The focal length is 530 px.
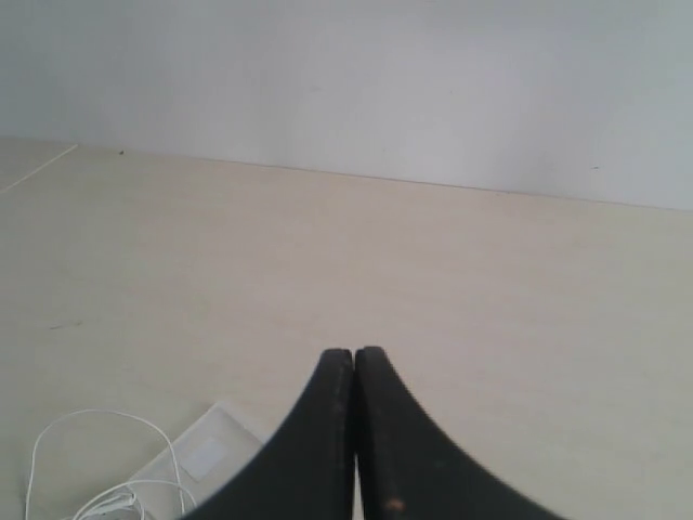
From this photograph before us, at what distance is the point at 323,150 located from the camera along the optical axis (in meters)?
0.737

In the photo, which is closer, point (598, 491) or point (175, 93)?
point (598, 491)

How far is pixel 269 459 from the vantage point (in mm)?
75

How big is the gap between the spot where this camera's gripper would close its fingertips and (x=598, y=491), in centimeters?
34.1

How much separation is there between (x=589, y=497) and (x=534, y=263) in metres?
0.252

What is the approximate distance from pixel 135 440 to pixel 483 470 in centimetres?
45.8

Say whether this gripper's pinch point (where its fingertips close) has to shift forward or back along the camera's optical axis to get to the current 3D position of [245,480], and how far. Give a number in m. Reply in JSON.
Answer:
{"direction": "back", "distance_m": 0.050}

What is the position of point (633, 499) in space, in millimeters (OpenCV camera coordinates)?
(197, 178, 367)

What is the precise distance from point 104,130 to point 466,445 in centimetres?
78.9

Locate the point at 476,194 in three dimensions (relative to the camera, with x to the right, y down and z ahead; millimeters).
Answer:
(170, -58, 690)

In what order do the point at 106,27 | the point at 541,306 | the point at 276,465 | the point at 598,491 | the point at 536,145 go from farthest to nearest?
the point at 106,27 → the point at 536,145 → the point at 541,306 → the point at 598,491 → the point at 276,465

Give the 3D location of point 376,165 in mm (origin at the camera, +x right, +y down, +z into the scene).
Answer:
(42, -99, 718)

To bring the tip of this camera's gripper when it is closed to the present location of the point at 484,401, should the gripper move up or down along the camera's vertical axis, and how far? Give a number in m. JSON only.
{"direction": "down", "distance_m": 0.101}

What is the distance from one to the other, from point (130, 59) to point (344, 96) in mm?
343

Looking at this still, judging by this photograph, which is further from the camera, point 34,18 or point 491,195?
point 34,18

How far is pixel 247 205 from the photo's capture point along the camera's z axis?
72.9 cm

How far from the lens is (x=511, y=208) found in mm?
655

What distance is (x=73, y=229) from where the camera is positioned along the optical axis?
2.458ft

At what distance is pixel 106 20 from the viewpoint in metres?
0.758

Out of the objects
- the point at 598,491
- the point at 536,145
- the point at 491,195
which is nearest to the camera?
the point at 598,491

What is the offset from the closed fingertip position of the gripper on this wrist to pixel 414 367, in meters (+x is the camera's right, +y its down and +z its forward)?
(0.061, 0.083, 0.363)

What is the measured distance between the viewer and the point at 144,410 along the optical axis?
0.483 metres

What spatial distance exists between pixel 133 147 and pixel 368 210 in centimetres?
46.4

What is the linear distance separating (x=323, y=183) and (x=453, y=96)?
22.2 centimetres

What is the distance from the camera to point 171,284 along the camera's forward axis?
0.619 metres

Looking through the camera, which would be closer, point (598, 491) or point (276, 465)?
point (276, 465)

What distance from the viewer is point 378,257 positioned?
2.010 feet
